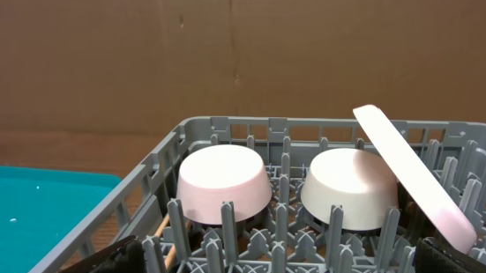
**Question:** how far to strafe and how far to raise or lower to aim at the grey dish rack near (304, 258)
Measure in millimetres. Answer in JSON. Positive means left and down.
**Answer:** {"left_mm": -28, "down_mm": 182}

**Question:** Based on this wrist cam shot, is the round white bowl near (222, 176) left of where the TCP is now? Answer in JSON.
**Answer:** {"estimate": true}

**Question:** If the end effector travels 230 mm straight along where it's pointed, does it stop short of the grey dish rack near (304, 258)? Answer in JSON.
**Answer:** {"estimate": false}

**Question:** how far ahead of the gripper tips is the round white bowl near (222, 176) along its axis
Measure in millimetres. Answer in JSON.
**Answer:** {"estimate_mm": 206}

